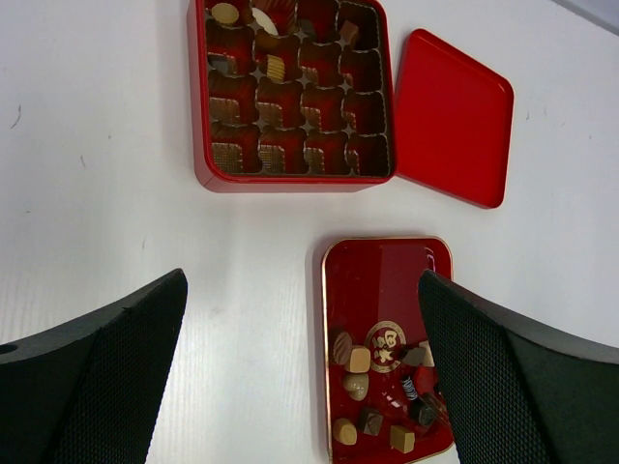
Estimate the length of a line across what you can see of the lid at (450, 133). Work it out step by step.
Actual size ≈ 18.3 cm
Endpoints: (445, 191), (459, 50)
Size in the image = sqrt((459 - 445)^2 + (191 - 50)^2) = 142 px
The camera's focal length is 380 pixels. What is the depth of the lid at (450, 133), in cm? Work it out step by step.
Depth = focal length * actual size / size in the image = 380 * 18.3 / 142 = 49.0 cm
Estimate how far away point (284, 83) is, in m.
0.343
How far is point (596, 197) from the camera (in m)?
0.604
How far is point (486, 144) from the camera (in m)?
0.498
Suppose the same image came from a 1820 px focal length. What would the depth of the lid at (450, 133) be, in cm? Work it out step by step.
Depth = focal length * actual size / size in the image = 1820 * 18.3 / 142 = 234.5 cm
